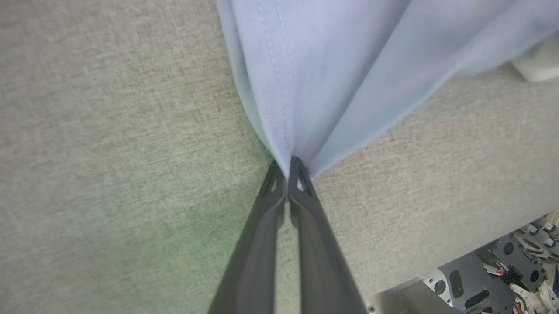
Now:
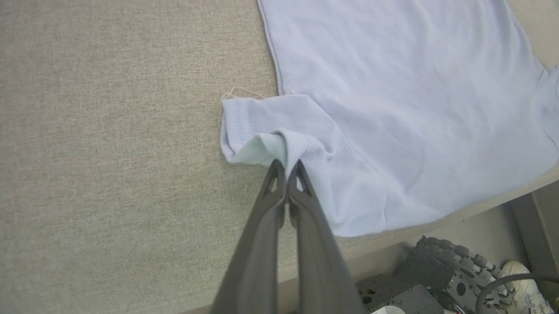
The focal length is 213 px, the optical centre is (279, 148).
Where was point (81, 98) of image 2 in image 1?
out of view
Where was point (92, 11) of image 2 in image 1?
out of view
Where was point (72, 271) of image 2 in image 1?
out of view
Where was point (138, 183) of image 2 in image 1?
[75, 276]
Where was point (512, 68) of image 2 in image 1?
out of view
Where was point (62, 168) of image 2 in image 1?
out of view
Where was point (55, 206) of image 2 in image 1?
out of view
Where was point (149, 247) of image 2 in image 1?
out of view
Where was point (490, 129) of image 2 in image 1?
out of view
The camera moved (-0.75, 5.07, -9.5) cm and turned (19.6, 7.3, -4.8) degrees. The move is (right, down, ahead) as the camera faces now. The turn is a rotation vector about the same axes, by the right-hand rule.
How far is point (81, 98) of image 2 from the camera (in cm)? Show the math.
In image 1: out of view, so can't triangulate
Depth: about 14.7 cm
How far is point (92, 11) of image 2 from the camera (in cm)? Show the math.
In image 1: out of view, so can't triangulate
Depth: about 15.7 cm
